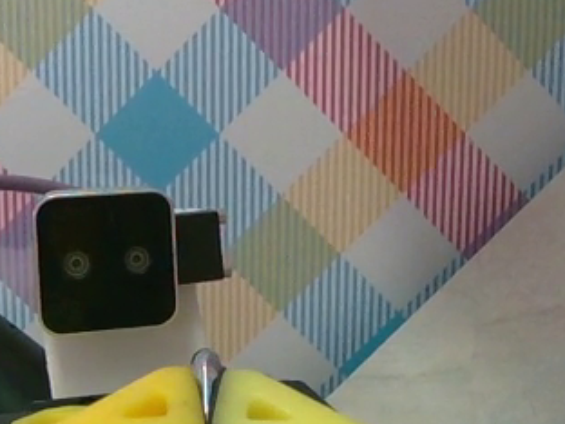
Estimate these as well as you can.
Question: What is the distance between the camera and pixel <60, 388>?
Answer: 21.7cm

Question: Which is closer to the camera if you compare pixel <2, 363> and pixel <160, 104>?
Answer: pixel <2, 363>

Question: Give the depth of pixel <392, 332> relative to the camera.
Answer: 76.5cm

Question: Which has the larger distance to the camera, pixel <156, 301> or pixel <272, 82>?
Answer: pixel <272, 82>

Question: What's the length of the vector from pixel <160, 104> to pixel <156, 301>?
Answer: 49.5cm

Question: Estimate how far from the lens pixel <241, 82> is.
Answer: 69.3cm

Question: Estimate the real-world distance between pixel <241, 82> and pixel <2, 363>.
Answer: 46.5cm

